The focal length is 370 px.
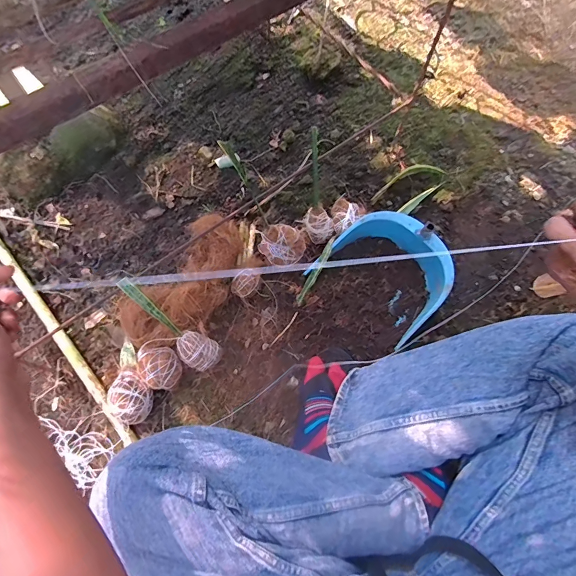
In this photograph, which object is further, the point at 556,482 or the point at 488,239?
the point at 488,239

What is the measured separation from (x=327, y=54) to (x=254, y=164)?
0.392 meters

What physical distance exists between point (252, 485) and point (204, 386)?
290 millimetres

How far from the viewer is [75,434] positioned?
2.161ft

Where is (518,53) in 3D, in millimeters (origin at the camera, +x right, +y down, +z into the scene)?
(713, -726, 1151)

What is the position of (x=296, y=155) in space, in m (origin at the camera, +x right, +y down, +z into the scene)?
(0.021, -0.329, 0.920)

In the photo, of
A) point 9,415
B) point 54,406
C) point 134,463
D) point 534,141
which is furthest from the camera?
point 534,141

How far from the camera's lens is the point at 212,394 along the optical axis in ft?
2.293

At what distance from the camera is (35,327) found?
2.407 feet

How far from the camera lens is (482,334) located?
574 mm

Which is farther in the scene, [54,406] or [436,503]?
[54,406]

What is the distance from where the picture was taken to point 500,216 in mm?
932

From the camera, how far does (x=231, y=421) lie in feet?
2.230

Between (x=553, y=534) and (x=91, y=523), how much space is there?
0.494 meters

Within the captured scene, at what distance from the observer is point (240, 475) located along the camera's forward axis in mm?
445

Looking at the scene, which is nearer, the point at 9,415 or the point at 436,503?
the point at 9,415

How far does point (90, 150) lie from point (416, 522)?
968 mm

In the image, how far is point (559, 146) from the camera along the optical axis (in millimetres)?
1034

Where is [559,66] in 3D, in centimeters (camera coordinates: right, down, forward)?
(82.9, -67.7, 113.7)

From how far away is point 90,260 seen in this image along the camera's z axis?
2.599ft

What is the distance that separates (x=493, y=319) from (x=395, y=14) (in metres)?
0.987

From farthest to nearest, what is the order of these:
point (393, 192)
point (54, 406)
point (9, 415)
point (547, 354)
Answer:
point (393, 192) > point (54, 406) > point (547, 354) > point (9, 415)

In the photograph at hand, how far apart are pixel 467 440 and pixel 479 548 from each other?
123mm
